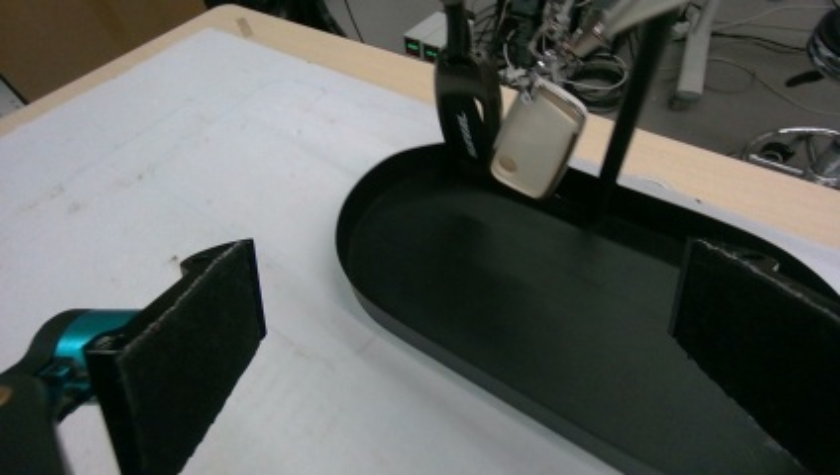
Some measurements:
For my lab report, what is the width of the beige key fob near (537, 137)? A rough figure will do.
Close to 41 millimetres.
